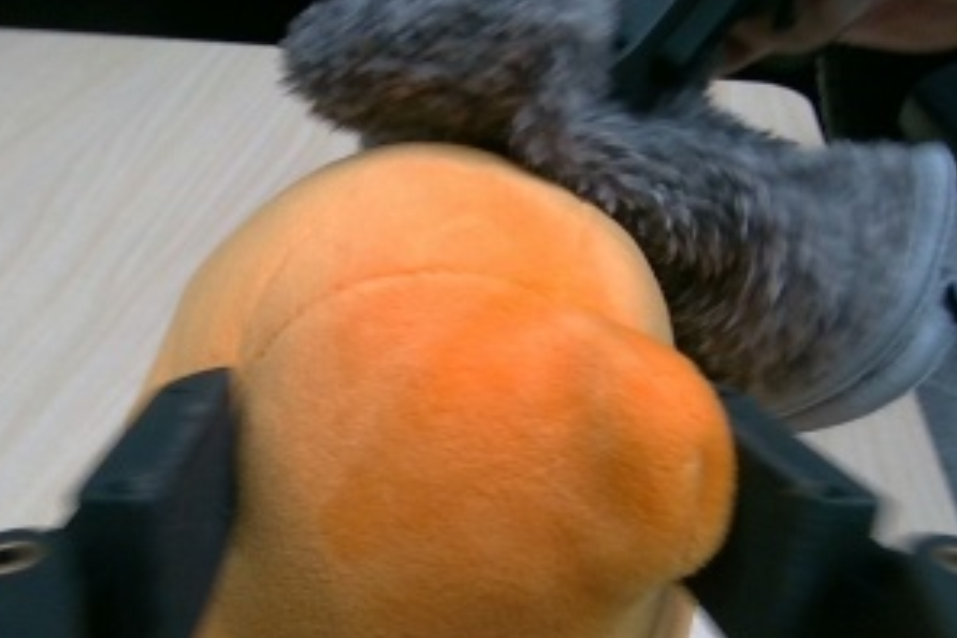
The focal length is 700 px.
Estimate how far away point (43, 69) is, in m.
0.45
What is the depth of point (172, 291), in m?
0.28
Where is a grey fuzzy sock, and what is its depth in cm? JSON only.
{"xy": [787, 233], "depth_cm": 11.4}
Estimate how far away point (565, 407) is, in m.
0.07
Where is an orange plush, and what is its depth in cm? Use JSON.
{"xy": [488, 449], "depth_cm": 7.6}
